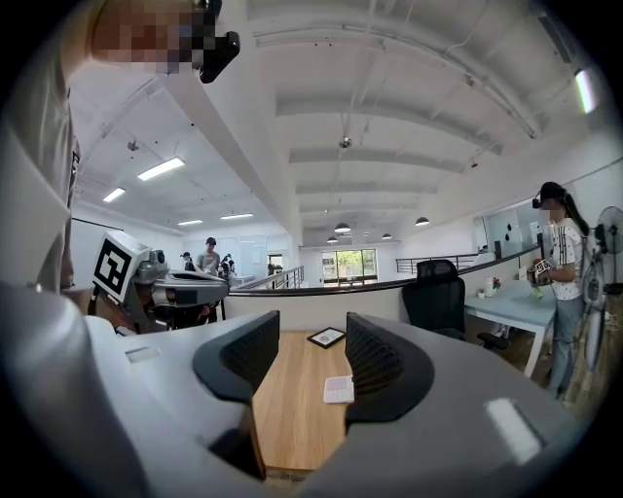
Question: What's farther from the viewpoint: the point at (357, 266) or the point at (399, 129)?
Answer: The point at (357, 266).

Question: does the point at (214, 146) sit further than 40 cm away from the lens
(Y/N)
Answer: Y.

Question: How far does the camera sit from the point at (234, 236)?
Answer: 554 cm.

Question: What distance separates the point at (278, 247) from the point at (234, 236)?
Answer: 190 cm.

Question: Between the point at (343, 187) and the point at (278, 247), which is further from where the shot was taken?
Answer: The point at (278, 247).

Question: For the log: distance between the point at (357, 266) and the point at (399, 129)?
Answer: 517 cm.

